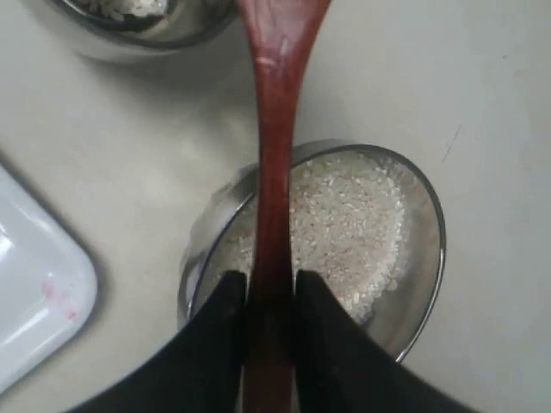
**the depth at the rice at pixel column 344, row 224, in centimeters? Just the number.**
21.9

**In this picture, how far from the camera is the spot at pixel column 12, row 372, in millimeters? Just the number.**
189

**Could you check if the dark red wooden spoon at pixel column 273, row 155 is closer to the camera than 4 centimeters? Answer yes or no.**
No

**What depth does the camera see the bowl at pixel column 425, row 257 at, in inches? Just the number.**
8.9

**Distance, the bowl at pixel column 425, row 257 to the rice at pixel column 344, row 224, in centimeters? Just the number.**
4.8

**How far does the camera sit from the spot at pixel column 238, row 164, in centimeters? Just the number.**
22.5

